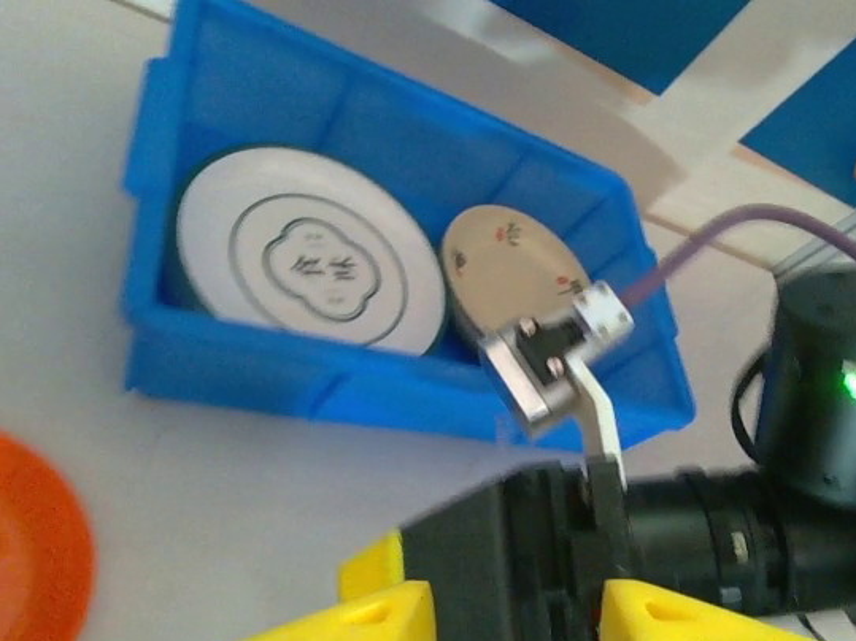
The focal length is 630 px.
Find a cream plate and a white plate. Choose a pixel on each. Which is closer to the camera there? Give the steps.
Cream plate: pixel (507, 270), depth ≈ 51.8 cm
White plate: pixel (308, 256), depth ≈ 40.4 cm
Compare the depths: 40.4 < 51.8
Closer to the camera: white plate
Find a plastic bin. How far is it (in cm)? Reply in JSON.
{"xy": [318, 389], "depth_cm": 34.3}
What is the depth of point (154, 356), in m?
0.293
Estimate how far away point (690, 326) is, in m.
0.693
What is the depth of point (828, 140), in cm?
69.6
